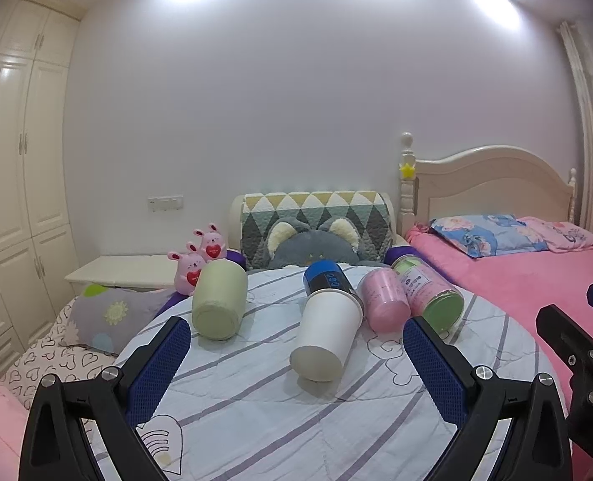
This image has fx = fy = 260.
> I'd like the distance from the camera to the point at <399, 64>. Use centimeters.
Approximately 102.9 centimeters
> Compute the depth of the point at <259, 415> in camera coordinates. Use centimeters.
Approximately 18.9 centimeters
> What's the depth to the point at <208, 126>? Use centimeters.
Approximately 117.4 centimeters
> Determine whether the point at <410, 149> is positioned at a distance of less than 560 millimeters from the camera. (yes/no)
No
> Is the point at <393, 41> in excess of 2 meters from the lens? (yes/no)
No
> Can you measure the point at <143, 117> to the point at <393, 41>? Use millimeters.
Approximately 1435 millimeters
